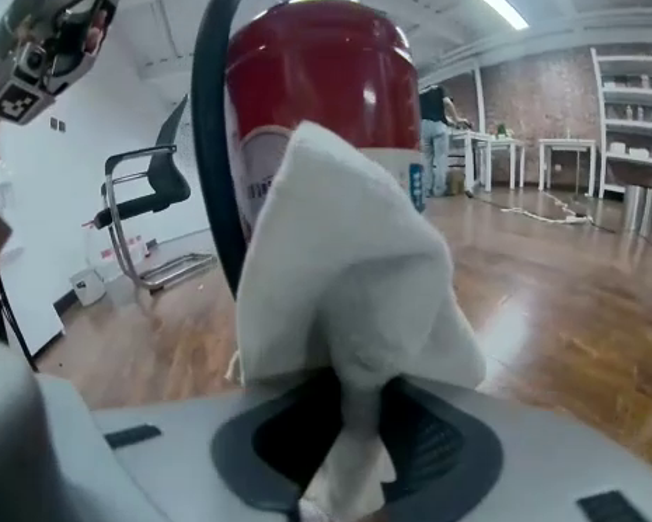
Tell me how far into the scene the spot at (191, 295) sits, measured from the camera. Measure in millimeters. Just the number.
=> 850
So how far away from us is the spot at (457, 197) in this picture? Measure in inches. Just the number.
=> 84.6
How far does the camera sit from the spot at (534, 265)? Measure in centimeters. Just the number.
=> 51.1
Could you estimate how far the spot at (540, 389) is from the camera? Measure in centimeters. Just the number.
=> 20.0
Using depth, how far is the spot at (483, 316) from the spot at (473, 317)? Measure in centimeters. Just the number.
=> 2.5
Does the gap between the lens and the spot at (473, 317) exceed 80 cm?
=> nope
